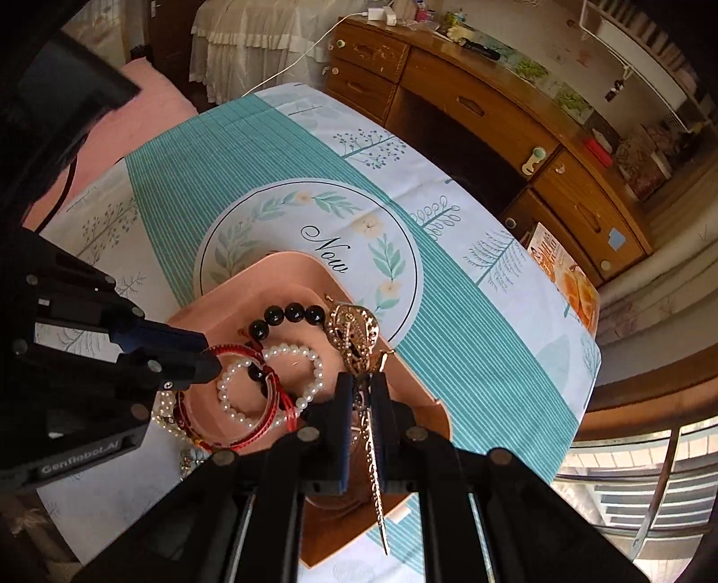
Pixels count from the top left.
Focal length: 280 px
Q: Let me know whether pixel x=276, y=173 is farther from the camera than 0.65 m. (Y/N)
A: N
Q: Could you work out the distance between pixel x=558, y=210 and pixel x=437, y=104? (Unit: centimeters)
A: It's about 44 cm.
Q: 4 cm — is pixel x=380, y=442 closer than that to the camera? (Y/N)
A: N
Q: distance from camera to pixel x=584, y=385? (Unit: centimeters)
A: Around 24 cm.
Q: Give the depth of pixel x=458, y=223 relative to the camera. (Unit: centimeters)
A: Roughly 29 cm.
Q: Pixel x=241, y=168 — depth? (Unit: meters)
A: About 0.26 m.
